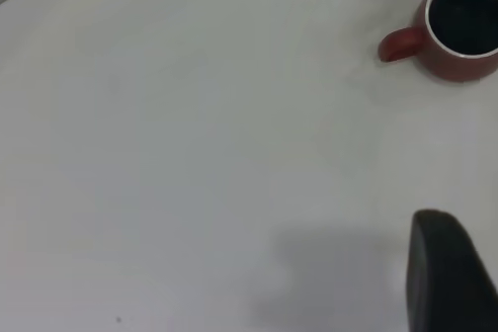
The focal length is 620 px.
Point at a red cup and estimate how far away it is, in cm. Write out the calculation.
Location: (416, 39)
Edge pixels: (422, 2), (494, 70)
Size in pixels = √((494 − 422)² + (70 − 2)²) = 99 px
True size ≈ 9.2 cm
Distance = focal length × true size / size in pixels = 620 × 9.2 / 99 = 57.6 cm
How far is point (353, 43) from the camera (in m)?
0.642
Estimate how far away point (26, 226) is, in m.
0.667
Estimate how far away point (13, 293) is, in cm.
65.7
